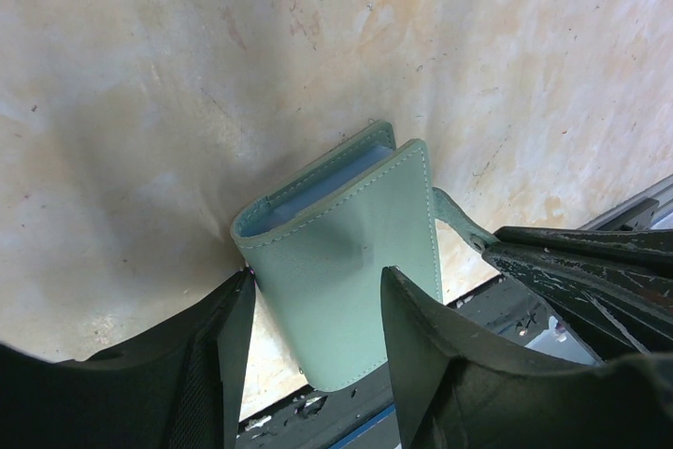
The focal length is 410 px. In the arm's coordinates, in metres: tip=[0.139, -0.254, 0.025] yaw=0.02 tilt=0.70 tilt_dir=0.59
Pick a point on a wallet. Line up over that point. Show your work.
Wallet: pixel (342, 224)
Spot straight below the gripper: (315, 277)
Gap right in the image ~ 0.006 m
Gap up in the image ~ 0.023 m
Image right, in the arm's axes = (cos(yaw), sin(yaw)) = (cos(0.02), sin(0.02)) = (1.000, 0.020)
Image up, in the arm's axes = (-sin(yaw), cos(yaw)) = (-0.020, 1.000)
Move = gap right * image right + gap up * image up = 0.006 * (1.000, 0.020) + 0.023 * (-0.020, 1.000) = (0.006, 0.023) m
Goal = tip + move = (0.139, -0.254) + (0.006, 0.023) = (0.145, -0.231) m
Distance to move = sqrt(0.006**2 + 0.023**2) = 0.024 m
Already lined up (within 0.02 m)? 0.024 >= 0.02, so no
